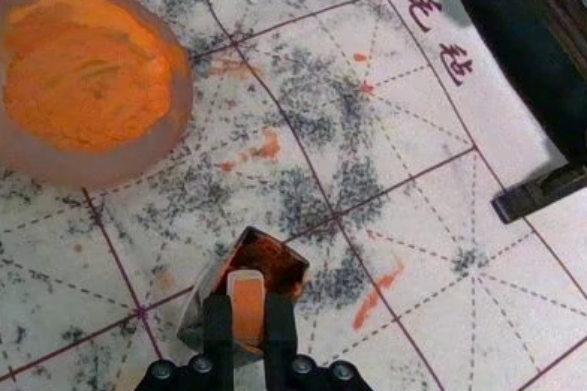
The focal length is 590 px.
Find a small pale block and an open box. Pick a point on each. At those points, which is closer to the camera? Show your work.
Small pale block: at (247, 280), depth: about 15.8 cm
Open box: at (271, 253), depth: about 19.1 cm
Compare the depths: 15.8 < 19.1
Answer: small pale block
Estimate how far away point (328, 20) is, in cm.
31.6
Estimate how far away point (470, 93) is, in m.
0.323
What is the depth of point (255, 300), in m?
0.155
